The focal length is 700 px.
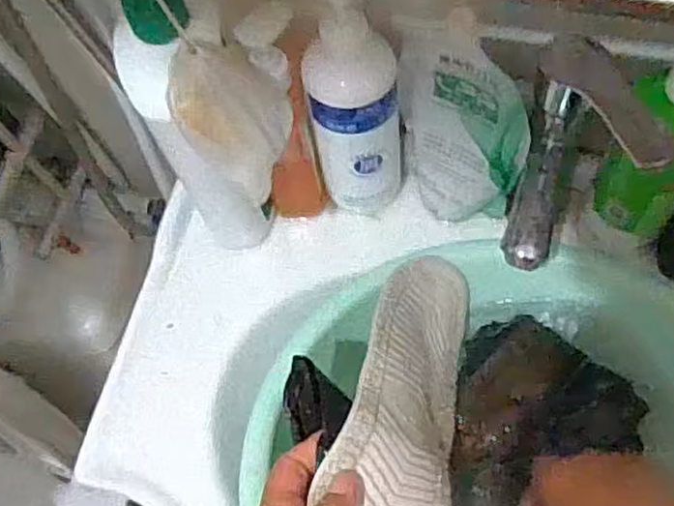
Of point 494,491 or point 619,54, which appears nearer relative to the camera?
point 619,54

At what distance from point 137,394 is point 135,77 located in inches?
9.69

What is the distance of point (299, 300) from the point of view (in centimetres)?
51.7

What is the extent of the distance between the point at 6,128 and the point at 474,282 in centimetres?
45.3

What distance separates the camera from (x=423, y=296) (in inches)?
20.73

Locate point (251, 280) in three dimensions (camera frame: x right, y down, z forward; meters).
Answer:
(-0.070, 0.022, 0.585)

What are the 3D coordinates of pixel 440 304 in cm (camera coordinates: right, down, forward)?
(8.1, 4.0, 53.9)

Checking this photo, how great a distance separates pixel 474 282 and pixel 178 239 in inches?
9.77

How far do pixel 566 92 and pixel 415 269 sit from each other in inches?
6.87

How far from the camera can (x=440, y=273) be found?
54.4 centimetres

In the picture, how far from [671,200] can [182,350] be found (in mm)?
382

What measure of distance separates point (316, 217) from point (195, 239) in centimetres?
10.2

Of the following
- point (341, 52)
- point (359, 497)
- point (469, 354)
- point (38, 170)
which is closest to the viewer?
point (359, 497)

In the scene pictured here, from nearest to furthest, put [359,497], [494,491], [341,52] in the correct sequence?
[359,497] < [341,52] < [494,491]

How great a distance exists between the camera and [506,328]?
1.865 ft

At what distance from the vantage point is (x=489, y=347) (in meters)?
0.560

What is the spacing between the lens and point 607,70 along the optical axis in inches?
16.12

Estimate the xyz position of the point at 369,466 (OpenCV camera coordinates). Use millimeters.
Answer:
(19, 120, 398)

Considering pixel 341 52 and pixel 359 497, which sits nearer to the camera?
pixel 359 497

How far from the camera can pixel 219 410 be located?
541mm

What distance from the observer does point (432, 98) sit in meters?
0.487

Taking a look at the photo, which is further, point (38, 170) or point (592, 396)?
point (38, 170)

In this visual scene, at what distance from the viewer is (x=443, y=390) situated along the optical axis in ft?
1.674
